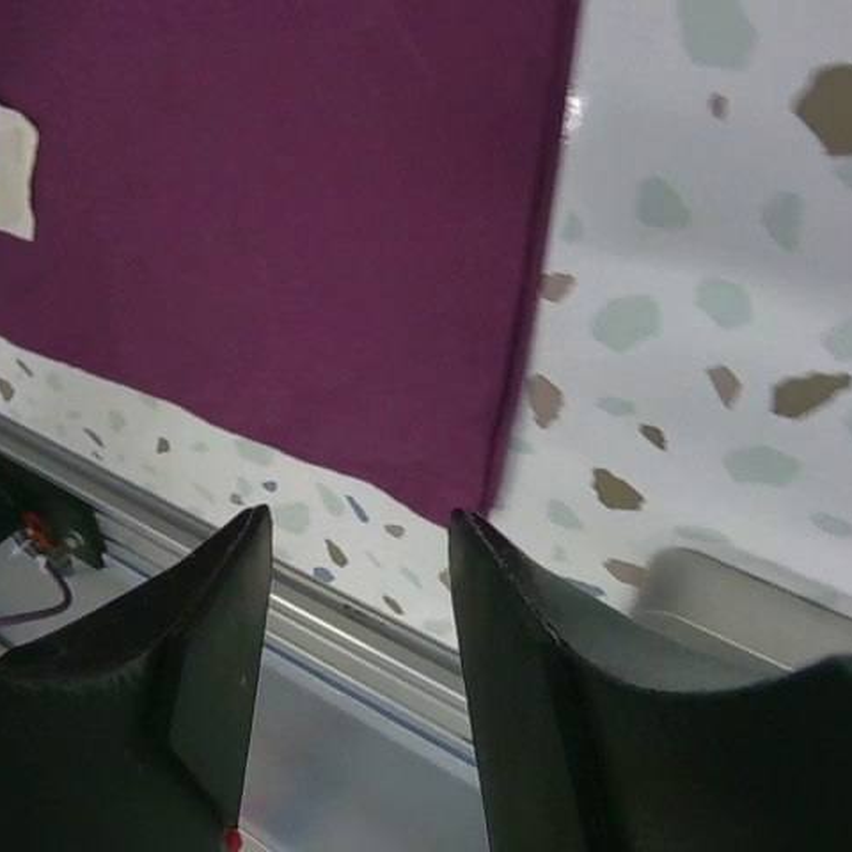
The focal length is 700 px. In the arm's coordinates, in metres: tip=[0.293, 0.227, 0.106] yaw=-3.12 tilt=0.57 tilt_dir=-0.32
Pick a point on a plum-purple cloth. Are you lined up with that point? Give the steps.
Plum-purple cloth: at (290, 194)
Going straight down, the gripper lands at: (523, 322)
Offset right in the picture ≈ -0.085 m
Offset up in the picture ≈ 0.024 m
Picture right, in the arm's axes = (cos(yaw), sin(yaw)) = (cos(-3.12), sin(-3.12)) = (-1.000, -0.022)
Picture up, in the arm's axes = (-sin(yaw), cos(yaw)) = (0.022, -1.000)
Move = offset right · picture right + offset up · picture up = -0.085 · (-1.000, -0.022) + 0.024 · (0.022, -1.000) = (0.086, -0.022) m
Goal = tip + move = (0.293, 0.227) + (0.086, -0.022) = (0.379, 0.205) m
Length of the move = √(0.086² + (-0.022)²) = 0.089 m
Lined up (within 0.02 m)? 0.089 ≥ 0.02, so no
